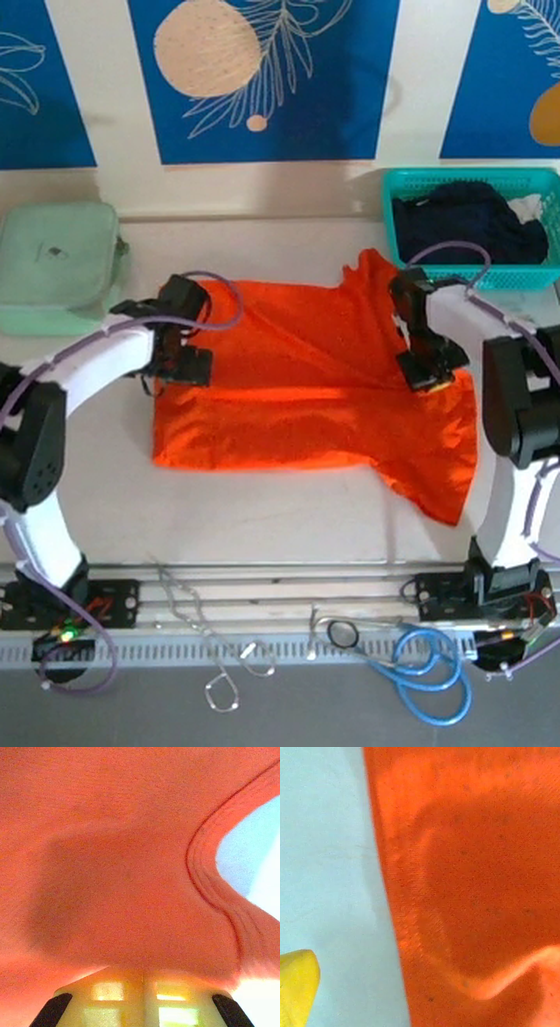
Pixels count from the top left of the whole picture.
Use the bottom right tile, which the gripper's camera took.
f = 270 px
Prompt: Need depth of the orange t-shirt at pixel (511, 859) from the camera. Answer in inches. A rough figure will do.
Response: 5

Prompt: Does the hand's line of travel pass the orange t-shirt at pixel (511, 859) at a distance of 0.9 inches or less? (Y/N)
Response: N

